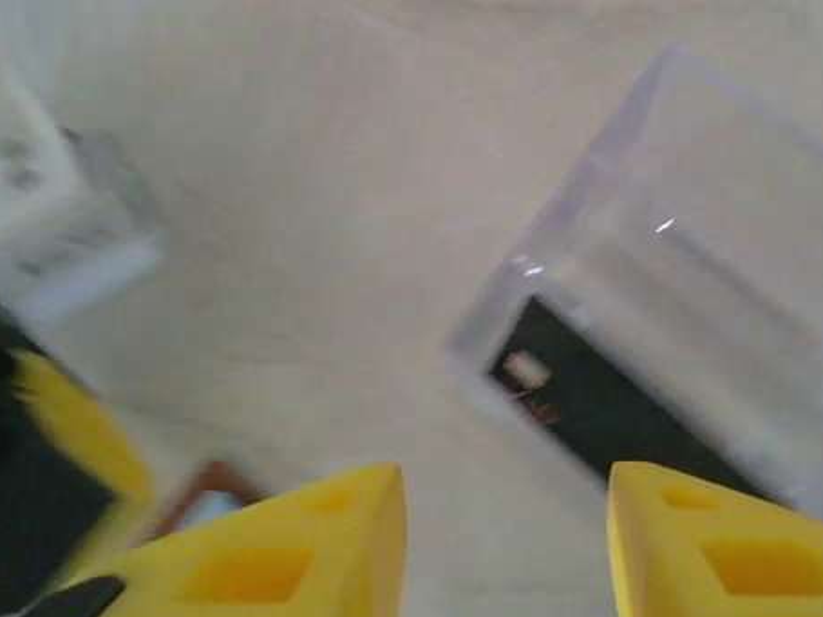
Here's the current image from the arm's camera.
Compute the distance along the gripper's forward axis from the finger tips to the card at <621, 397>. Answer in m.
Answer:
Roughly 0.084 meters
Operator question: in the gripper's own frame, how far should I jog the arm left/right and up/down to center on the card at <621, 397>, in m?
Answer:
Right by 0.032 meters and down by 0.051 meters
